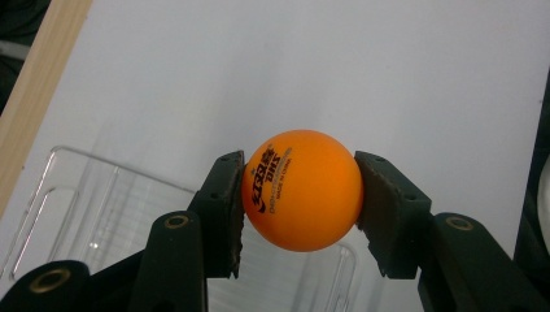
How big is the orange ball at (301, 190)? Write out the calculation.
True size ≈ 3.4 cm
Edges: (241, 190), (362, 190)
Size in pixels = 362 - 241 = 121 px
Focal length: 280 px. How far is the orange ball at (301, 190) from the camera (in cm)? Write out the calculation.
Depth = focal length × true size / size in pixels = 280 × 3.4 / 121 = 7.9 cm
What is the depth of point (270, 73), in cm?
29.7
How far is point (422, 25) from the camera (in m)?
0.274
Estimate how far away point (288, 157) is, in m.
0.075
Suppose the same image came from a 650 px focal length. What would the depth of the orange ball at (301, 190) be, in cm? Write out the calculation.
Depth = focal length × true size / size in pixels = 650 × 3.4 / 121 = 18.3 cm
